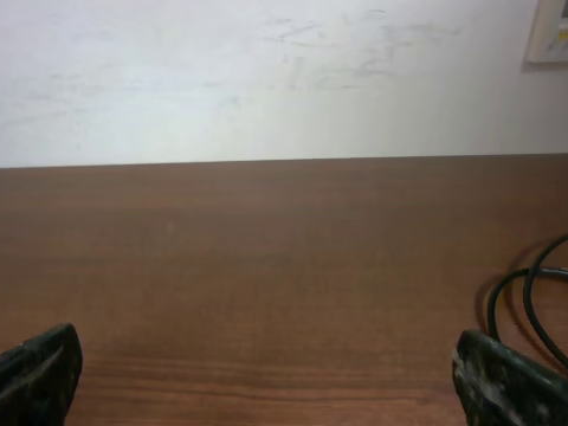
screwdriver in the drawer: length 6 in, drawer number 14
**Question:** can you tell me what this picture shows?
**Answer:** a mostly bare brown wooden surface against a scuffed pale wall, with a black cable on the right and dark gripper fingertips in the bottom corners.

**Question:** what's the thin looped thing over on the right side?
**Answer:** a black cable

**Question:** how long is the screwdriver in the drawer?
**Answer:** the screwdriver is 6 in long.

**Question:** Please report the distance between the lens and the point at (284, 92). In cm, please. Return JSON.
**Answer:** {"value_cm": 57.3}

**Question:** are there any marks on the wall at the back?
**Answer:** yes, it has faint grey scuffs and smudges, mostly toward the upper middle and right.

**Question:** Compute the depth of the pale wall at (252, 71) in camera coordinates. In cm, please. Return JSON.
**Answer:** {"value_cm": 55.8}

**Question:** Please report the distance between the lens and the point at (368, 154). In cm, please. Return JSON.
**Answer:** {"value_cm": 62.1}

